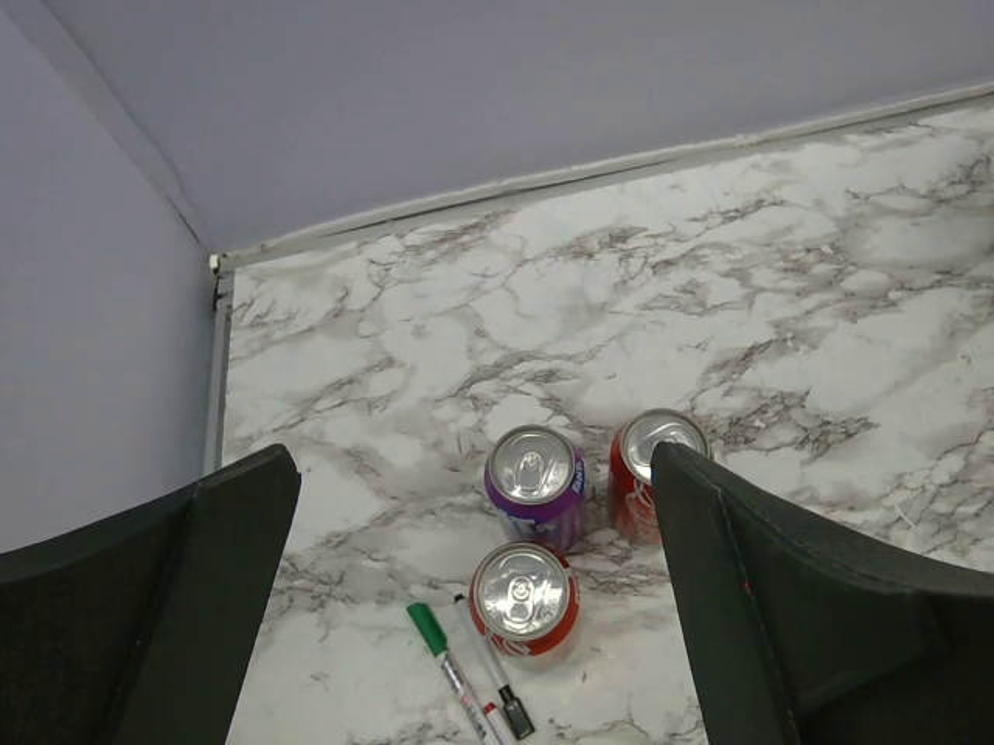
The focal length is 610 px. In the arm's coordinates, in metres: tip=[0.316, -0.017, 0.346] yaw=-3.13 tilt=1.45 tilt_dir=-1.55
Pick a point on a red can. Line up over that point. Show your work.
Red can: at (522, 590)
Where the gripper would land: (536, 628)
Gap right in the image: about -0.008 m
Gap up in the image: about 0.020 m
Image right, in the arm's axes = (cos(yaw), sin(yaw)) = (cos(-3.13), sin(-3.13)) = (-1.000, -0.012)
Image up, in the arm's axes = (-sin(yaw), cos(yaw)) = (0.012, -1.000)
Move = gap right * image right + gap up * image up = -0.008 * (-1.000, -0.012) + 0.020 * (0.012, -1.000) = (0.008, -0.020) m
Target = tip + move = (0.316, -0.017) + (0.008, -0.020) = (0.324, -0.037) m
Distance to move = sqrt(0.008^2 + (-0.020)^2) = 0.022 m
Lined up to begin with (within 0.02 m)? 0.022 >= 0.02, so no
